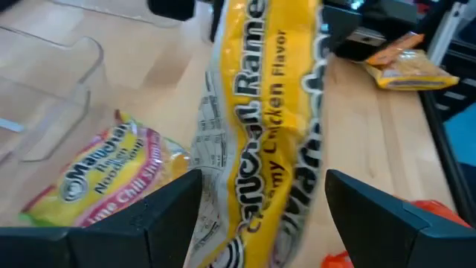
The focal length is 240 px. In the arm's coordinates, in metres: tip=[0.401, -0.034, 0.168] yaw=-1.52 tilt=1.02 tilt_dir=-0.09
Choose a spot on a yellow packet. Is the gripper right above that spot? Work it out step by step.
Yellow packet: pixel (410, 74)
Going straight down, the gripper lands at: (262, 178)
Error right in the picture ≈ 0.322 m
Error up in the picture ≈ 0.291 m
Picture right, in the arm's axes = (cos(yaw), sin(yaw)) = (cos(-1.52), sin(-1.52)) = (0.051, -0.999)
Picture up, in the arm's axes = (-sin(yaw), cos(yaw)) = (0.999, 0.051)
Move = error right * picture right + error up * picture up = 0.322 * (0.051, -0.999) + 0.291 * (0.999, 0.051) = (0.307, -0.307) m
Target = tip + move = (0.401, -0.034) + (0.307, -0.307) = (0.708, -0.341) m
Length of the move = sqrt(0.307^2 + (-0.307)^2) = 0.434 m
Lined up (within 0.02 m)? 0.434 >= 0.02, so no
